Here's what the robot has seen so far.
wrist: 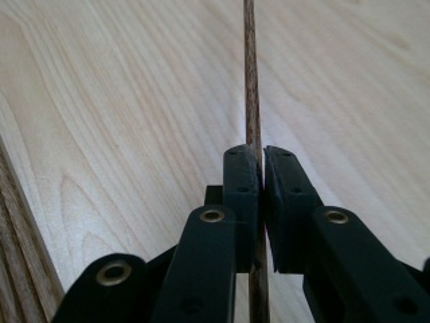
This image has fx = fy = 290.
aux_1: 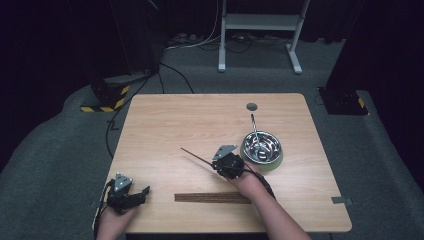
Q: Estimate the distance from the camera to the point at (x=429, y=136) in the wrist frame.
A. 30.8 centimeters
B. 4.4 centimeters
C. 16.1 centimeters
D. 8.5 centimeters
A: C
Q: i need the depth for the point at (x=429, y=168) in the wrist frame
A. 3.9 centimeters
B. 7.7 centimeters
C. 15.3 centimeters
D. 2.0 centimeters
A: C
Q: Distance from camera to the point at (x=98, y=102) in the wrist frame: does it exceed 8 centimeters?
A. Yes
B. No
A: A
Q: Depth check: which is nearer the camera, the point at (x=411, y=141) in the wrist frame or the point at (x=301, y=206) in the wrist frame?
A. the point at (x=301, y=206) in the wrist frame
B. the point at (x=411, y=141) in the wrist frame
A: A
